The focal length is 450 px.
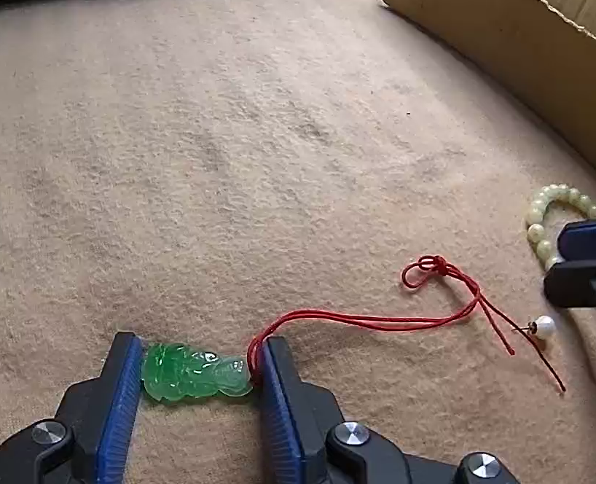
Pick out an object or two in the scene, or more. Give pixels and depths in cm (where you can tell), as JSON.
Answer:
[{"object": "green jade pendant", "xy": [195, 375], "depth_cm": 11.4}, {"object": "red cord", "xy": [377, 318]}]

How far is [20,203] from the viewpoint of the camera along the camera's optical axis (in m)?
0.128

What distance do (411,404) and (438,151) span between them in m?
0.109

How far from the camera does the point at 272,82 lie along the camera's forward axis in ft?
0.613

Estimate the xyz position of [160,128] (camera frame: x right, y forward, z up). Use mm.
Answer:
(-50, 159, 43)

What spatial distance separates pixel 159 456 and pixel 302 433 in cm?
4.6

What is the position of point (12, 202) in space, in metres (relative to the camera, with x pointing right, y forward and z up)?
(-0.094, 0.128, 0.013)

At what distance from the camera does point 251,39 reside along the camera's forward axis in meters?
0.203

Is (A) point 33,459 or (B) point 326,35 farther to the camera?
(B) point 326,35

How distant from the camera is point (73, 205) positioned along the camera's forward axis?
0.435 ft

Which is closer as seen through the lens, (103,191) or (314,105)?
(103,191)

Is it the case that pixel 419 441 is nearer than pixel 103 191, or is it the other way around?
pixel 419 441

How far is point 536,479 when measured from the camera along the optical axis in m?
0.119

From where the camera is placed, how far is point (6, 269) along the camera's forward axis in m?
0.115

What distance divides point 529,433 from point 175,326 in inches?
4.76

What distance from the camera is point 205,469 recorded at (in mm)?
102

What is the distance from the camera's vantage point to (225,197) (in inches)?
5.83

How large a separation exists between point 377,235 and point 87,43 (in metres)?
0.157
